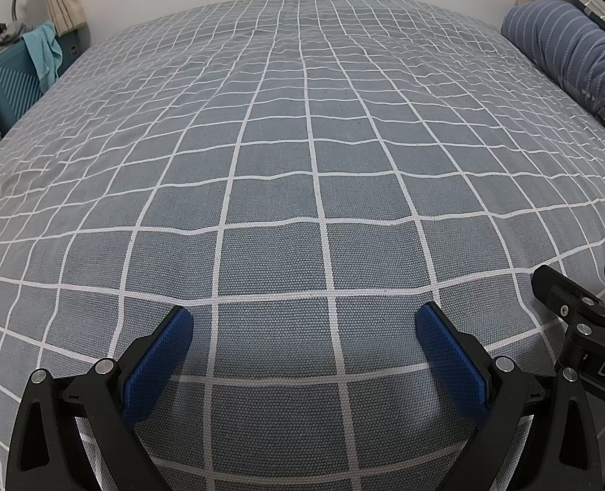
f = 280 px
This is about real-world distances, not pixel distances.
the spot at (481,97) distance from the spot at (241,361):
38.6 centimeters
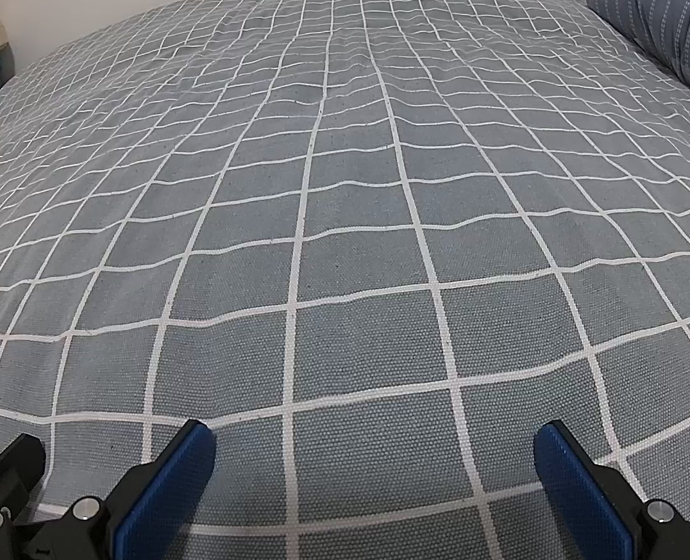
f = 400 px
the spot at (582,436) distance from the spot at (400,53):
42.4 centimeters
